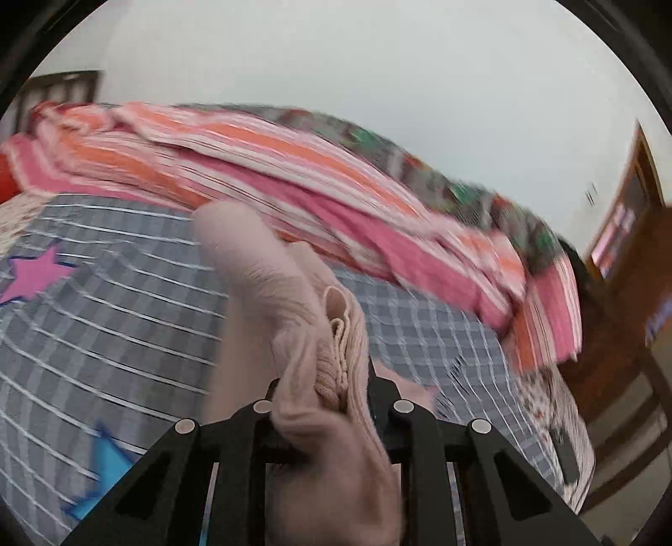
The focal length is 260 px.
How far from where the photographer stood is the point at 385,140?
1.800 feet

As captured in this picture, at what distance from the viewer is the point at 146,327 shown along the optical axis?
23.0 centimetres

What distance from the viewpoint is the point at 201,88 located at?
1.715ft

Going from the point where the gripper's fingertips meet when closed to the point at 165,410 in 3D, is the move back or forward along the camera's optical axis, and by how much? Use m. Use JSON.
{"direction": "forward", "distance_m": 0.042}

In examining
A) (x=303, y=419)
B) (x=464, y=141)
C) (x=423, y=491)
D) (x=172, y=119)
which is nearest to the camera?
(x=423, y=491)

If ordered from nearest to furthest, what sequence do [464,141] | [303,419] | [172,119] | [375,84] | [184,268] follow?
[303,419] < [184,268] < [172,119] < [375,84] < [464,141]

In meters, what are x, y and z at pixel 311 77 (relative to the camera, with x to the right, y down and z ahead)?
(-0.054, -0.567, 0.509)

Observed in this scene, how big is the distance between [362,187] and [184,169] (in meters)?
0.340

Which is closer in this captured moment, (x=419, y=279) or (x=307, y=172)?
(x=307, y=172)

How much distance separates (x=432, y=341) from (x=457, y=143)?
54.4 centimetres

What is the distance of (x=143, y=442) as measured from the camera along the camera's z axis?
0.139 metres

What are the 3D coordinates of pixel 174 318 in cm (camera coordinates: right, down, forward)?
(-18.4, 3.1, 26.1)

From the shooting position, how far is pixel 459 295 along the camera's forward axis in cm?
50.5

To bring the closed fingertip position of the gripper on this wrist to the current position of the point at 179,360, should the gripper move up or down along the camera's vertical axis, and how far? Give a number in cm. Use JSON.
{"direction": "down", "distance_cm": 3.5}

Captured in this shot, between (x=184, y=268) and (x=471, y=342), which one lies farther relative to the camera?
(x=471, y=342)

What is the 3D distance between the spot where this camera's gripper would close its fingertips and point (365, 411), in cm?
5.3

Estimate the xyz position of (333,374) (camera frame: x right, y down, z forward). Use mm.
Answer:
(0, 30, 90)

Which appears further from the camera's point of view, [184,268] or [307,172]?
[307,172]

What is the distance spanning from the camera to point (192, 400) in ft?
0.639

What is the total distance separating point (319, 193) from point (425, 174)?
1.047 ft

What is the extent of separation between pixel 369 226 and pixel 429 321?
8.11 inches

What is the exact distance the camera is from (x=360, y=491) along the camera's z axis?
61 mm

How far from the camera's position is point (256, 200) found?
0.422 metres

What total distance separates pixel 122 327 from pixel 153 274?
106 millimetres

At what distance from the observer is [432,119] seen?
539 millimetres

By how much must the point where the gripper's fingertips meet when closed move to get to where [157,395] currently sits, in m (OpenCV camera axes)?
(-0.157, 0.058, 0.048)

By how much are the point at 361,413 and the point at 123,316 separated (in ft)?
0.943
